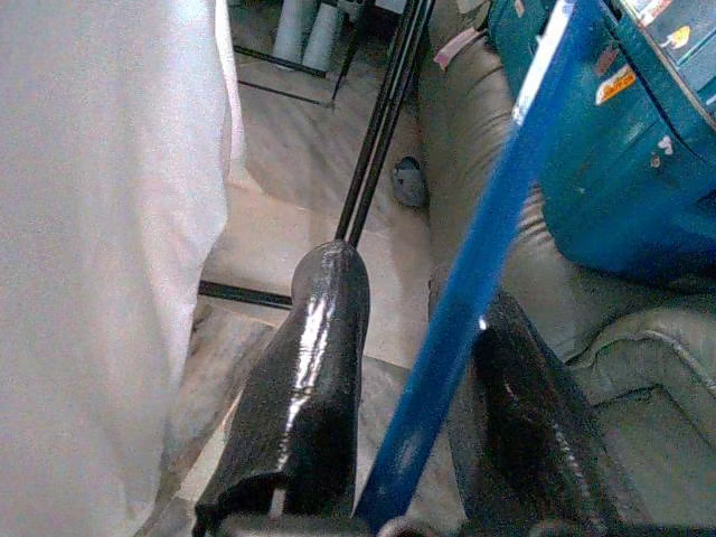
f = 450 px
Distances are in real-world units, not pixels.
* **Euclidean the point at <299, 20>–the point at <644, 347>:** 43.1 inches
* **the point at <392, 78> distance from lens:** 24.9 inches
* **the point at <644, 347> depth (from camera):** 16.7 inches
* **measured depth of the point at <421, 231>:** 42.0 inches
* **depth reading for the point at <481, 78>:** 32.5 inches
* **the point at <299, 20> depth:** 45.2 inches
* **proximity winner the point at <423, 252> vs the point at <479, 140>:** The point at <479, 140>
* **Distance (the point at <392, 78>, the point at <479, 140>):** 8.7 inches
